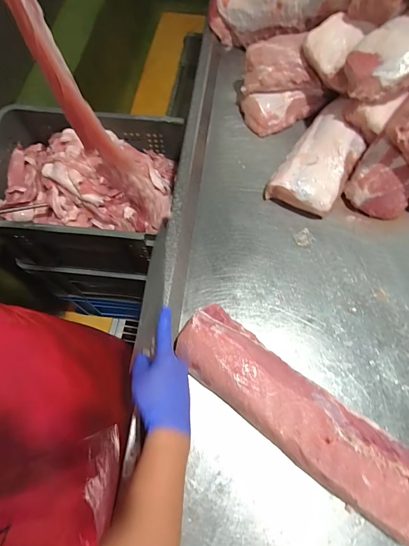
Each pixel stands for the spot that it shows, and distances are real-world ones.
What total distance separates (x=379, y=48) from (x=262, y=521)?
31.83 inches

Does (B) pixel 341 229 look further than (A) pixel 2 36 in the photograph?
No

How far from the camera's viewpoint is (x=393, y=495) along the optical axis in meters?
0.445

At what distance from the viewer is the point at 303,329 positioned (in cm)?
59.5

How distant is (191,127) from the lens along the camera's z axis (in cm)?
74.1

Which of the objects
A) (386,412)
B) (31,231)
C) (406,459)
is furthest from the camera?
(31,231)

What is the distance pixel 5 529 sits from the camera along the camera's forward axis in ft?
0.659

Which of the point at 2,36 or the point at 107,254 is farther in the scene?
the point at 2,36

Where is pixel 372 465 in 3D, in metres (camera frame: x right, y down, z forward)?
(0.233, 0.267, 0.456)

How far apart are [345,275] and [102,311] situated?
1003 millimetres

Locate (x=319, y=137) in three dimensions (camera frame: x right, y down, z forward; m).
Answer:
(0.236, -0.278, 0.691)

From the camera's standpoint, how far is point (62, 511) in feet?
0.895

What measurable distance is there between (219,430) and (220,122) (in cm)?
66.4

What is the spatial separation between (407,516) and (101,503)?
0.399 m

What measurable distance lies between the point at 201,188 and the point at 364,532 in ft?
2.131

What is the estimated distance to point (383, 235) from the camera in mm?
687

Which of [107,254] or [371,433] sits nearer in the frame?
[371,433]

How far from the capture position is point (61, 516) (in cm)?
26.8

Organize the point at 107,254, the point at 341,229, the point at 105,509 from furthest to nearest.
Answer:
the point at 107,254
the point at 341,229
the point at 105,509

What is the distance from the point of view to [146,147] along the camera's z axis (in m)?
0.965

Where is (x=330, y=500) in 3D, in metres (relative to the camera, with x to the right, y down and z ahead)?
(0.187, 0.338, 0.486)

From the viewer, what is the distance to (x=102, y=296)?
3.830 ft

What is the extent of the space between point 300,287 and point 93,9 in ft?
4.893
